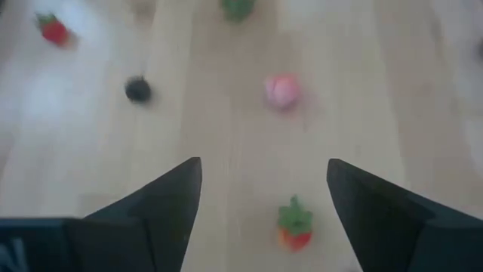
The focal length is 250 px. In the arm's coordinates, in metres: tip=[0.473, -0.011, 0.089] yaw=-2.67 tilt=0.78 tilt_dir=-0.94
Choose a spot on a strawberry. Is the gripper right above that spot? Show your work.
Strawberry: pixel (294, 216)
Where the gripper would land: (272, 206)
Error right in the image ≈ 0.016 m
Error up in the image ≈ -0.008 m
Image right, in the arm's axes = (cos(yaw), sin(yaw)) = (cos(-2.67), sin(-2.67)) = (-0.891, -0.454)
Image up, in the arm's axes = (-sin(yaw), cos(yaw)) = (0.454, -0.891)
Move = error right × image right + error up × image up = 0.016 × (-0.891, -0.454) + (-0.008) × (0.454, -0.891) = (-0.018, 0.000) m
New position = tip + move = (0.473, -0.011) + (-0.018, 0.000) = (0.455, -0.011) m
Length of the move = √((-0.018)² + 0.000²) = 0.018 m
Lined up (within 0.02 m)? 0.018 < 0.02, so yes
